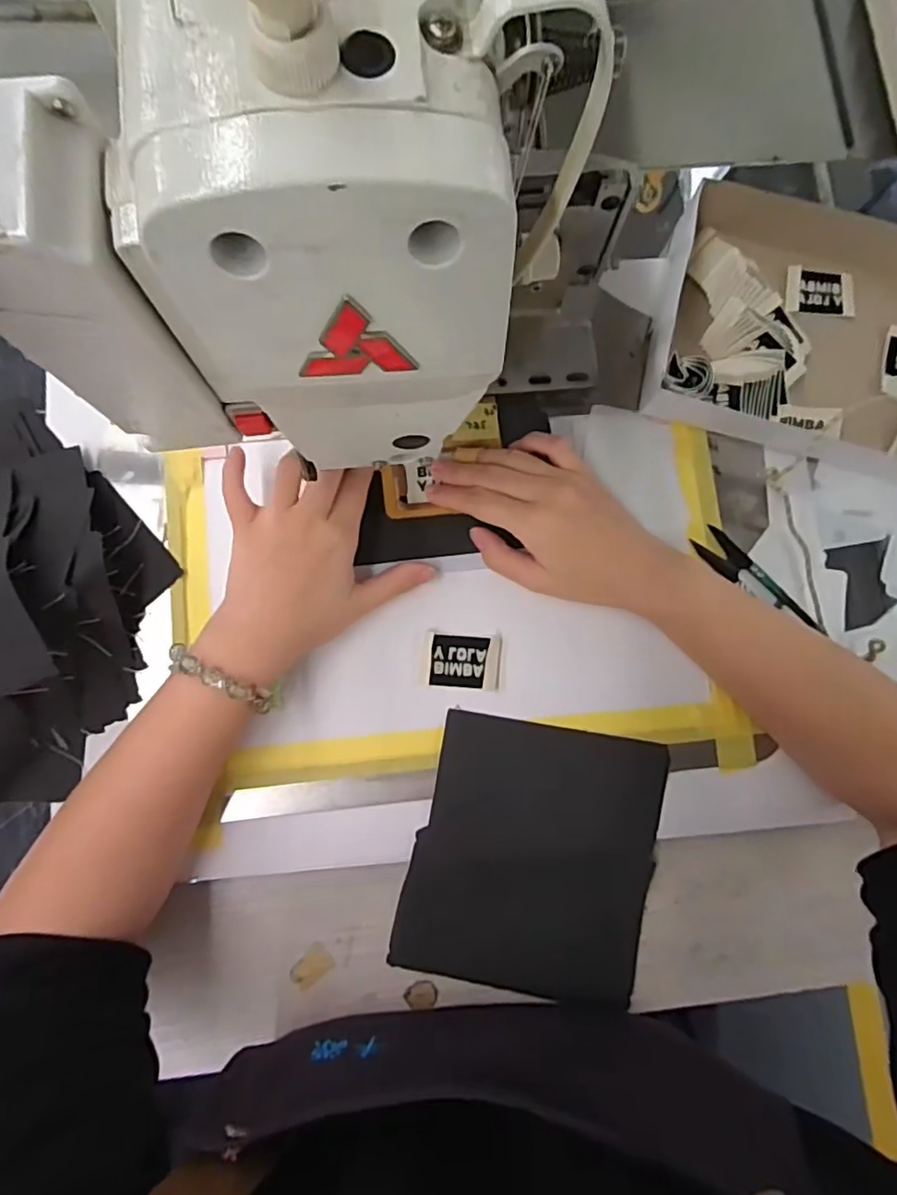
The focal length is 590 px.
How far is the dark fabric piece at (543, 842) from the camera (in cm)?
37.2
